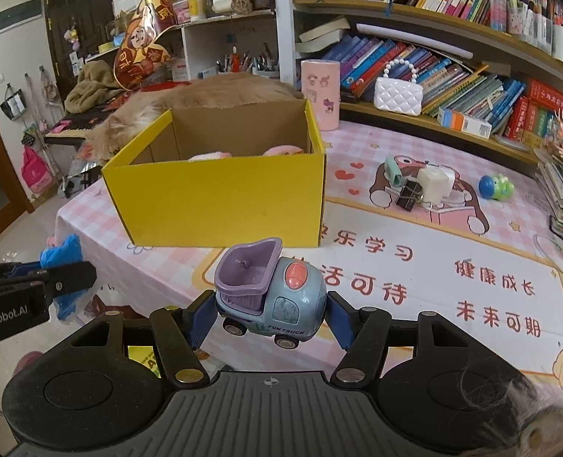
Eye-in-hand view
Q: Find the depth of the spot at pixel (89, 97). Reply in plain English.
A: It's about 33.8 inches away.
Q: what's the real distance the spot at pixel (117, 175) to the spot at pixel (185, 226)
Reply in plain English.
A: Estimated: 3.8 inches.
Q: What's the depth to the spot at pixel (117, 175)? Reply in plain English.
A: Approximately 9.8 inches.
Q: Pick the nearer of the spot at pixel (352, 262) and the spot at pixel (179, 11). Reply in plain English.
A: Pretty sure it's the spot at pixel (352, 262).
